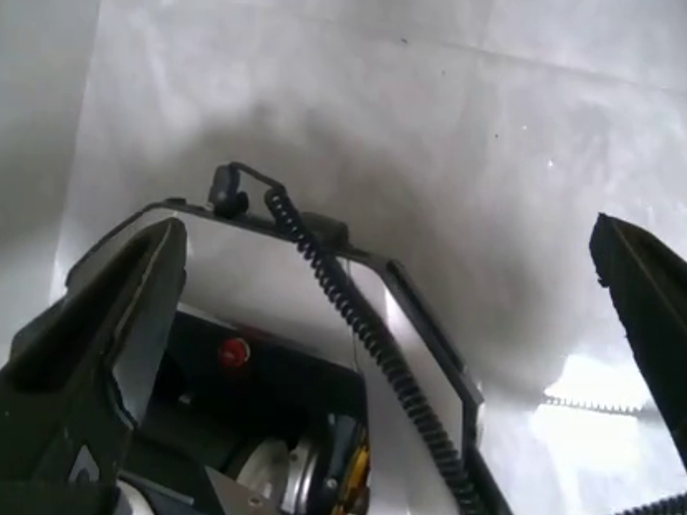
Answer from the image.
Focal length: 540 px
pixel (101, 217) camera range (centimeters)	84.6
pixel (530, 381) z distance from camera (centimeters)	68.9
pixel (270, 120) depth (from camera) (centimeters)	71.7
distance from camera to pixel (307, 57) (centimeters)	68.4
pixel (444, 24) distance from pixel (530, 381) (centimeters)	45.2
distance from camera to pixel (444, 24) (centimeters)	62.7
